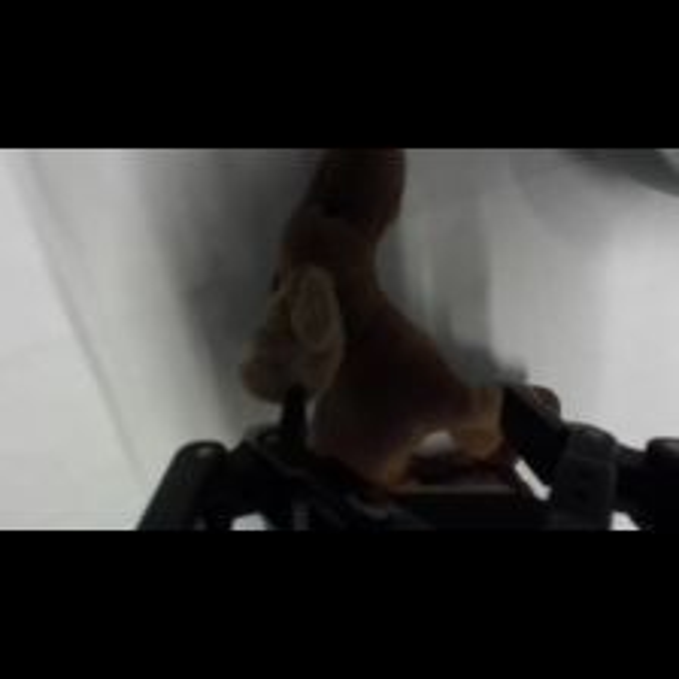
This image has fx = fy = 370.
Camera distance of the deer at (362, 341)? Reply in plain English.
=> Estimated at 14.3 cm.
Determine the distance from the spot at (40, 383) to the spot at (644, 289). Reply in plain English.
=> Estimated: 33.8 cm.
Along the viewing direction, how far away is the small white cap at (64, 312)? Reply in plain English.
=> This photo doesn't show any small white cap.
